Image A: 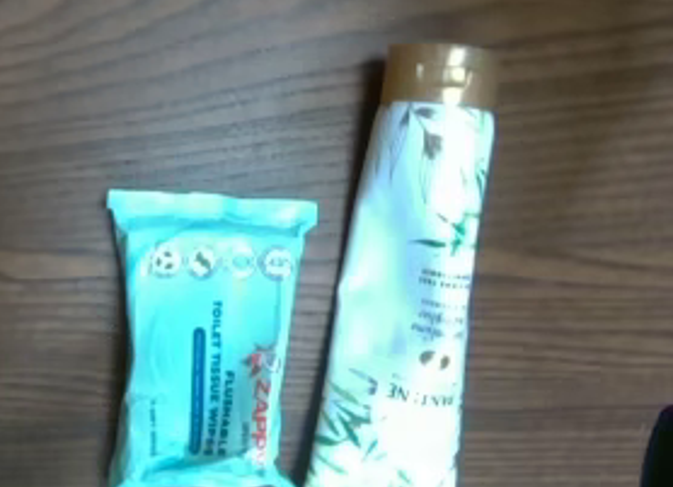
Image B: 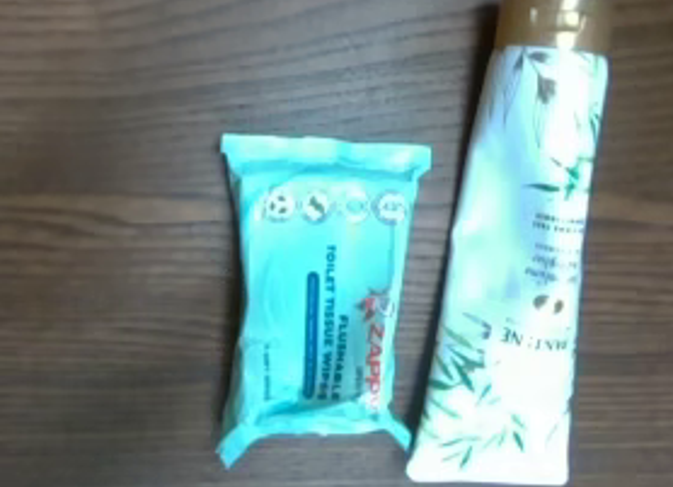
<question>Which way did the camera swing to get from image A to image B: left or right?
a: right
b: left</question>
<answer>b: left</answer>
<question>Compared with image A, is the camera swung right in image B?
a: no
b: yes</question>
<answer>a: no</answer>
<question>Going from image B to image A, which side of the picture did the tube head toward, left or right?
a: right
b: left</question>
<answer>b: left</answer>
